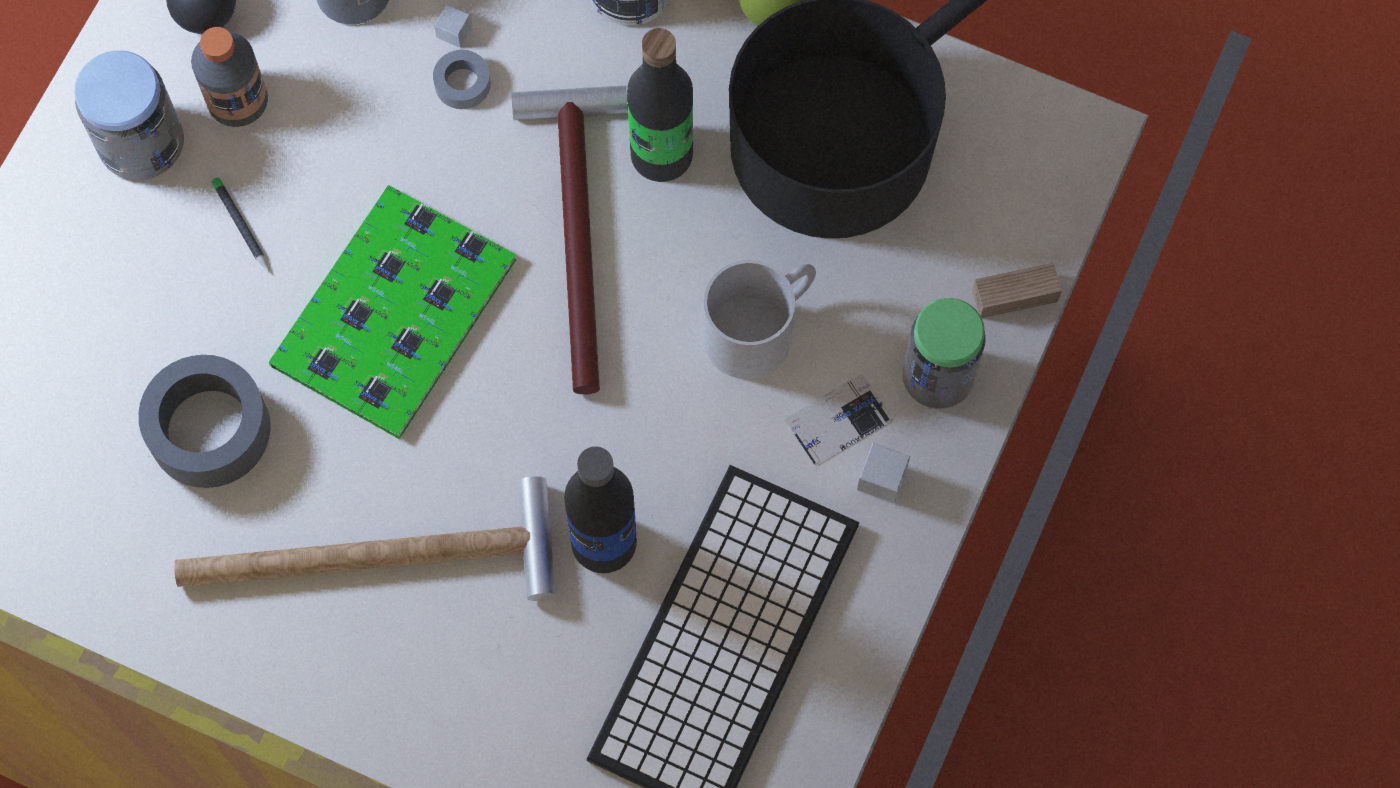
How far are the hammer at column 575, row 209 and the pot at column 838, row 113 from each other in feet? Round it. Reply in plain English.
The vector from the hammer at column 575, row 209 to the pot at column 838, row 113 has a length of 1 foot.
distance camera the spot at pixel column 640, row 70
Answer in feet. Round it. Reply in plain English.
The depth of the spot at pixel column 640, row 70 is 8 feet.
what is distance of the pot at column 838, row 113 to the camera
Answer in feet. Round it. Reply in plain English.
Measured from the camera, the pot at column 838, row 113 is 8 feet away.
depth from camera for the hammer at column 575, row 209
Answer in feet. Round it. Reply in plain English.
From where the picture was taken, the hammer at column 575, row 209 is about 8 feet away.
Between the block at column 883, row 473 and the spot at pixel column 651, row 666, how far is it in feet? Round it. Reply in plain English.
A straight line from the spot at pixel column 651, row 666 to the block at column 883, row 473 would be 1 foot long.
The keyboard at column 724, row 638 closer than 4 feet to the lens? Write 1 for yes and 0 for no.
0
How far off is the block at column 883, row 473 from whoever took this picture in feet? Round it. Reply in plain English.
The z-distance from the camera to the block at column 883, row 473 is 8 feet.
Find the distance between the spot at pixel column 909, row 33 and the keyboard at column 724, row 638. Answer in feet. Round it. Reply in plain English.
The spot at pixel column 909, row 33 and the keyboard at column 724, row 638 are 2 feet apart.
